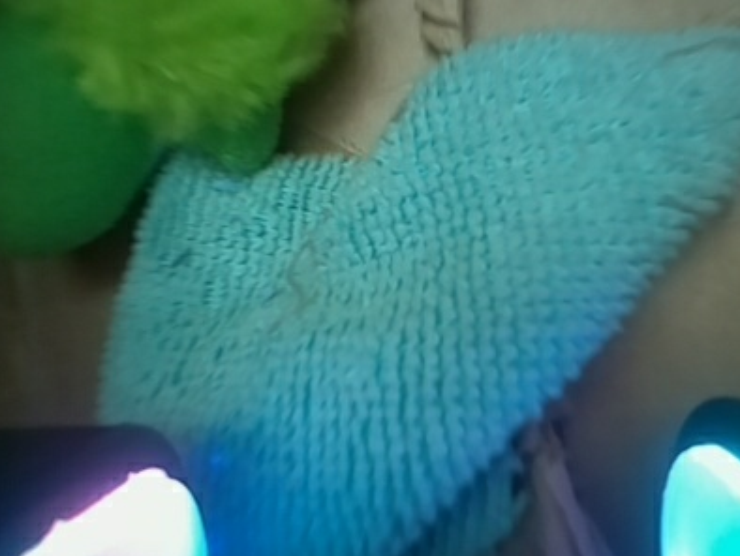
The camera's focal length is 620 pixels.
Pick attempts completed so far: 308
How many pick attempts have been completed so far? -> 308 pick attempts
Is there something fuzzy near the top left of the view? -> Yes
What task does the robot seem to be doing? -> Handling or picking up a cloth
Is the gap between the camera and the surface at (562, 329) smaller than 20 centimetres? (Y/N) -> Y.
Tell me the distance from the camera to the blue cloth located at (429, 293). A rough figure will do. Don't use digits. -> Nine centimetres.
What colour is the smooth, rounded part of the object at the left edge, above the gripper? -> Green
